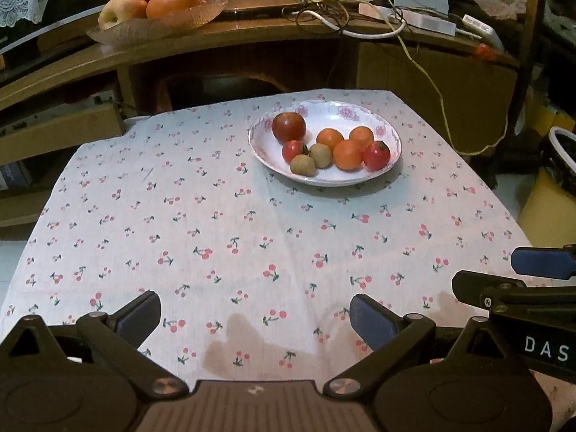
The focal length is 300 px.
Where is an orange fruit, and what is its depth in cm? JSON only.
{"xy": [348, 153], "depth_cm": 30.6}
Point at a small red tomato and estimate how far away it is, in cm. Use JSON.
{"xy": [378, 155], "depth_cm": 28.6}
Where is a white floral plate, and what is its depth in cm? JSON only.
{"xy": [321, 114], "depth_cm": 39.3}
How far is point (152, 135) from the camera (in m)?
0.43
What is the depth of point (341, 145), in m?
0.31
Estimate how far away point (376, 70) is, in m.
0.46
